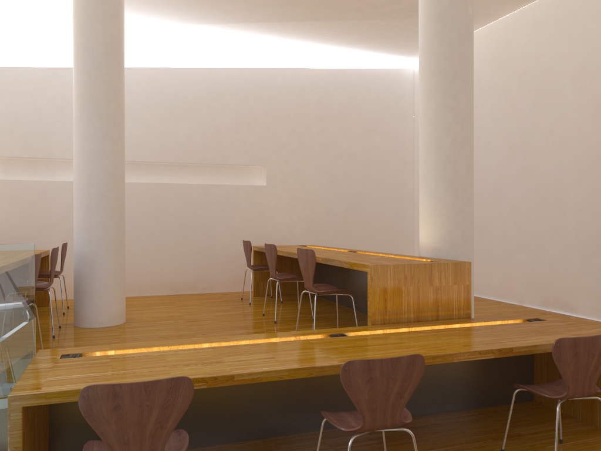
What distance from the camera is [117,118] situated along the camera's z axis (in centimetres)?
452

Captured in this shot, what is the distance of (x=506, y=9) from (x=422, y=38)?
205cm

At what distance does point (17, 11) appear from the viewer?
5792 millimetres

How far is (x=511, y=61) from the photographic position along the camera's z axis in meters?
5.68

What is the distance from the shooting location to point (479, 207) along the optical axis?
6.20 meters

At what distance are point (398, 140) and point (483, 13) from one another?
2169mm

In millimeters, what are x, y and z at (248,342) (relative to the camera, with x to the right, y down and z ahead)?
(-287, 643, 2874)

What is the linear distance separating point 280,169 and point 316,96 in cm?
114

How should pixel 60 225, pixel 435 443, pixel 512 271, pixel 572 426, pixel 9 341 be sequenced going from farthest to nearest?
pixel 60 225 > pixel 512 271 > pixel 572 426 > pixel 435 443 > pixel 9 341

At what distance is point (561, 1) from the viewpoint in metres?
5.03

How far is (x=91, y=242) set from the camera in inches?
173

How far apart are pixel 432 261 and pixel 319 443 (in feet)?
5.50

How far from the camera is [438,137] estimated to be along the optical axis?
4.04 meters

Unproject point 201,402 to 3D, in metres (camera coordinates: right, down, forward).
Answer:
(-0.55, 0.99, 2.90)

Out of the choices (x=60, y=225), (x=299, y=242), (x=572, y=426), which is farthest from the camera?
(x=299, y=242)

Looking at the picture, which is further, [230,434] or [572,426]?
[572,426]

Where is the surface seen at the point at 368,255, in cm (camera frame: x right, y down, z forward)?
(57, 25, 435)

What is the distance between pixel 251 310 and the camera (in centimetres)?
527

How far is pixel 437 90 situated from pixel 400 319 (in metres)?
1.84

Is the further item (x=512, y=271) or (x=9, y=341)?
(x=512, y=271)

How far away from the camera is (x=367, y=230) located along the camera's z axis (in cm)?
733

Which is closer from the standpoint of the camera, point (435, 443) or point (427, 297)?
point (435, 443)

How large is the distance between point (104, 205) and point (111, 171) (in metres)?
0.29
